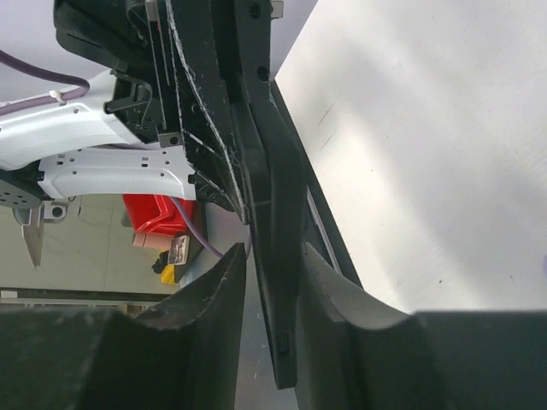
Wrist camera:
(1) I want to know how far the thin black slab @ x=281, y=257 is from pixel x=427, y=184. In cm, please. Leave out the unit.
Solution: 24.5
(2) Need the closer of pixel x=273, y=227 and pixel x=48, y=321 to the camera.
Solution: pixel x=48, y=321
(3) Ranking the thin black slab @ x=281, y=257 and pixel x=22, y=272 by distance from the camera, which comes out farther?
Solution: pixel x=22, y=272
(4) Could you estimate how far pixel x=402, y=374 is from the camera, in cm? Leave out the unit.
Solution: 3.7
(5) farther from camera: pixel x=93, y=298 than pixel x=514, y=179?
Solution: Yes.
